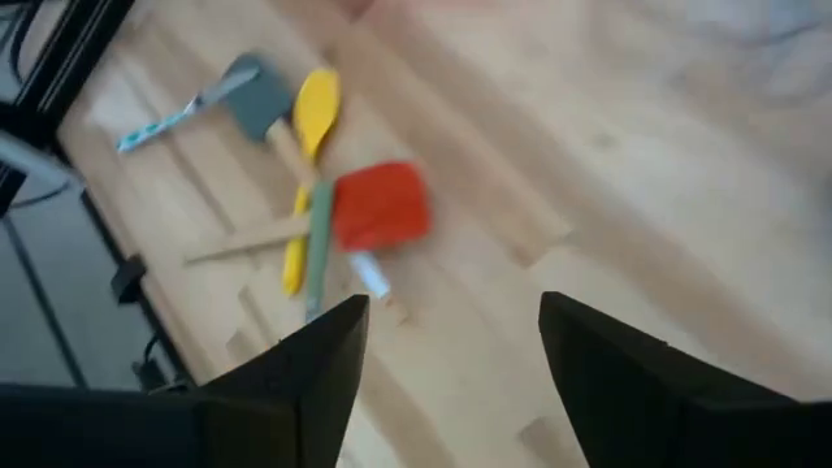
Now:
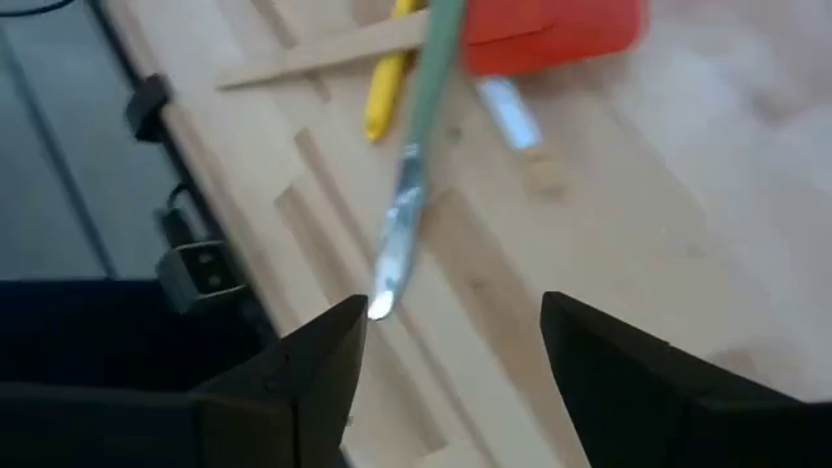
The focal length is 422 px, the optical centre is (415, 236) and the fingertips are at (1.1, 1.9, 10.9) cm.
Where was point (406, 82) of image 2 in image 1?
[307, 254]
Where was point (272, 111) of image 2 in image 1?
[222, 277]
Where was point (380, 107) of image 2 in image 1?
[293, 271]
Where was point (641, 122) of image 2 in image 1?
[454, 272]
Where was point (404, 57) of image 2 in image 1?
[304, 239]
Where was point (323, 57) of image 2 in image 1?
[251, 240]
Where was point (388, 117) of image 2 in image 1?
[299, 278]
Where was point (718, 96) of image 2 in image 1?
[494, 251]
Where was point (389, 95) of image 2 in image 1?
[298, 263]
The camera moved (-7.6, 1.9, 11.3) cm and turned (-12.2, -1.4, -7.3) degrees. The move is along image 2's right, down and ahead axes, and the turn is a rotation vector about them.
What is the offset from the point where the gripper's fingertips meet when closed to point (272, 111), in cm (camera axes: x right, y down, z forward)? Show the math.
Same point in image 1: (222, 277)
Lens distortion: small
Without the rotation = (222, 277) rotated by (12.2, 1.4, 7.3) degrees = (235, 163)
Disparity in y = 163 - 111 = 52 px
Pixels from centre = 163 - 236 = -73 px
Depth = (focal length * move down - pixels from centre * move ahead) / disparity = (422 * 1.9 - (-73) * 11.3) / 52 = (801.8 - (-824.9)) / 52 = 1626.7 / 52 = 31.3 cm
Right of the camera ~ -10.7 cm
Down from the camera ~ -9.4 cm
Offset = (right, down, depth) - fingertips = (-10.7, -9.4, 31.3) - (1.1, 1.9, 10.9) = (-11.8, -11.3, 20.4) cm
Would closing now pinch that exact spot? no
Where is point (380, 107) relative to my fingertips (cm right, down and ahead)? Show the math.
Same point in image 1: (293, 271)
Lens distortion: small
Without the rotation = (293, 271) rotated by (12.2, 1.4, 7.3) degrees = (305, 166)
Disparity in x = 305 - 380 = -75 px
Pixels from centre = 305 - 415 = -110 px
Depth = (focal length * move right - pixels from centre * move ahead) / disparity = (422 * (-7.6) - (-110) * 11.3) / (-75) = (-3207.2 - (-1243)) / (-75) = -1964.2 / (-75) = 26.2 cm
Right of the camera = (x - centre x) * depth / focal length = (380 - 415) * 26.2 / 422 = -2.2 cm
Down from the camera = (y - centre y) * depth / focal length = (107 - 236) * 26.2 / 422 = -8.0 cm
Offset = (right, down, depth) - fingertips = (-2.2, -8.0, 26.2) - (1.1, 1.9, 10.9) = (-3.3, -9.9, 15.3) cm
Would closing now pinch that exact spot? no
